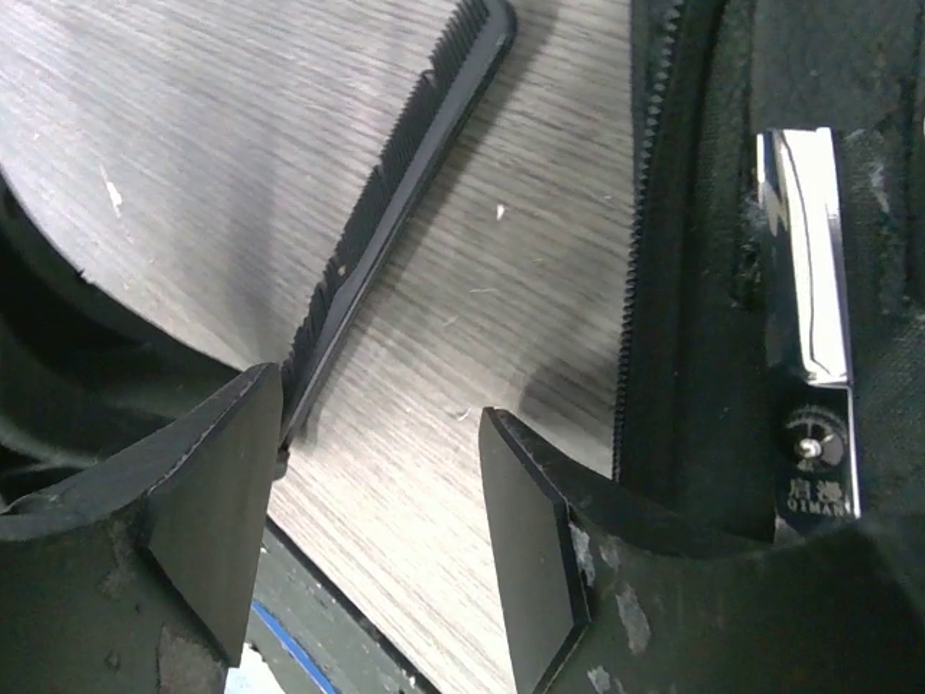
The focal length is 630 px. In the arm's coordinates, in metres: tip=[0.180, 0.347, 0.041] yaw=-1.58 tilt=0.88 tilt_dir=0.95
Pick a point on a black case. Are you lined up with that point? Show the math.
Black case: pixel (747, 65)
Spot straight below the gripper: (443, 383)
Offset right in the picture ≈ 0.062 m
Offset up in the picture ≈ 0.078 m
Picture right, in the arm's axes = (cos(yaw), sin(yaw)) = (cos(-1.58), sin(-1.58)) = (-0.009, -1.000)
Picture up, in the arm's axes = (-sin(yaw), cos(yaw)) = (1.000, -0.009)
Move = offset right × picture right + offset up × picture up = 0.062 × (-0.009, -1.000) + 0.078 × (1.000, -0.009) = (0.077, -0.063) m
Goal = tip + move = (0.180, 0.347) + (0.077, -0.063) = (0.257, 0.284) m
Length of the move = √(0.077² + (-0.063)²) = 0.099 m
Lined up (within 0.02 m)? 0.099 ≥ 0.02, so no
